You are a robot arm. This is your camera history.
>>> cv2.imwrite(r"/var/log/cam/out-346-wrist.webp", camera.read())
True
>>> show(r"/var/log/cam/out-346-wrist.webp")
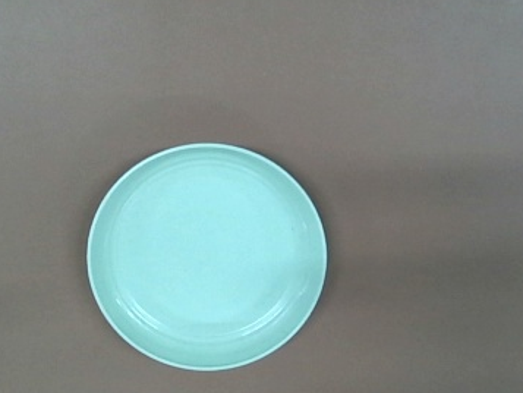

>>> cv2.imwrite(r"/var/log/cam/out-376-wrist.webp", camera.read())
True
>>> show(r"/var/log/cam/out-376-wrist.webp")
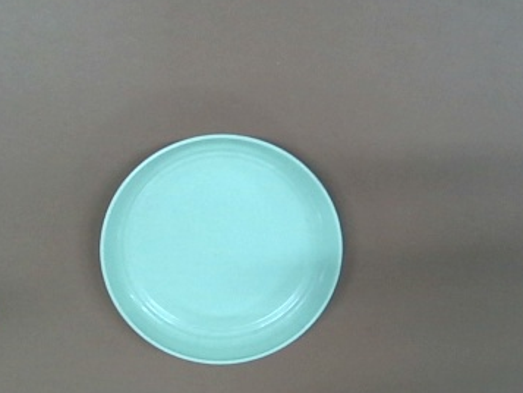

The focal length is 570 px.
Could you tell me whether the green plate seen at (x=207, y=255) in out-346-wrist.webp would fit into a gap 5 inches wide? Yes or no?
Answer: no
